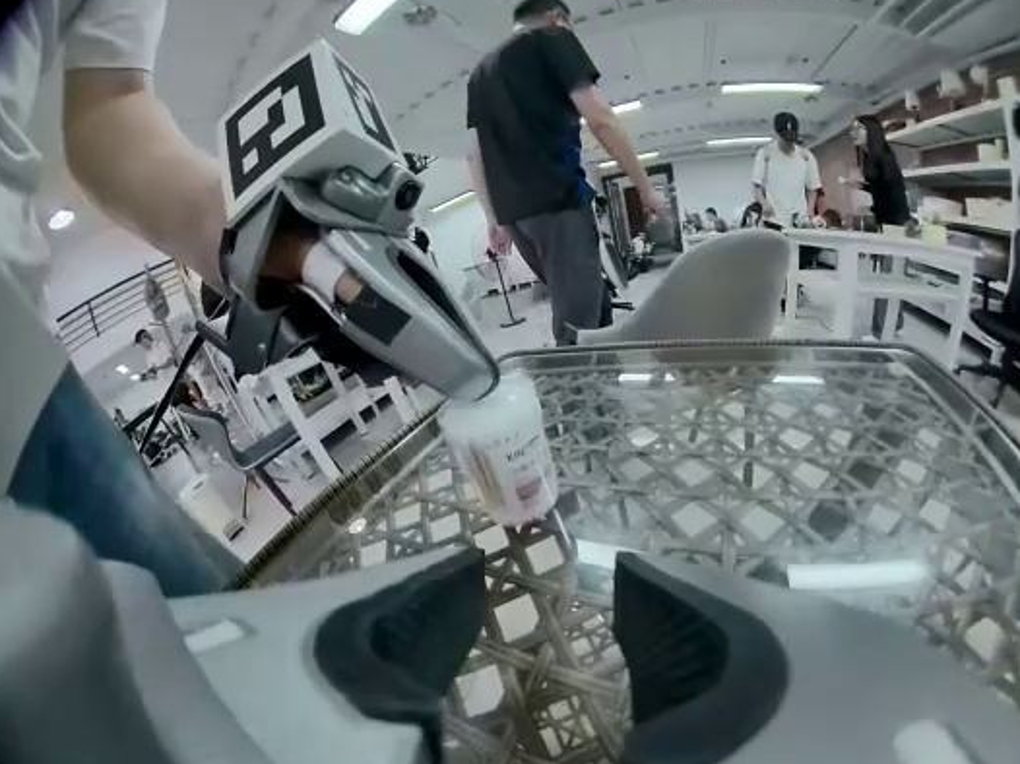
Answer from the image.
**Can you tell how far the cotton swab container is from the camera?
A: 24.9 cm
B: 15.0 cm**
B

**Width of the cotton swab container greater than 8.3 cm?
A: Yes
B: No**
B

